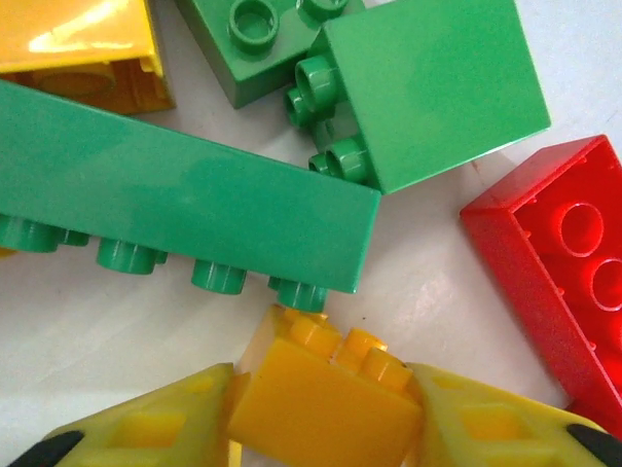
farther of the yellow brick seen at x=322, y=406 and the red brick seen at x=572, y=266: the red brick
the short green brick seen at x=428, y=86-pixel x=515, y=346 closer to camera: the short green brick seen at x=428, y=86
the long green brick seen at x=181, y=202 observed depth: 6 cm
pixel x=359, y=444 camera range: 7 cm
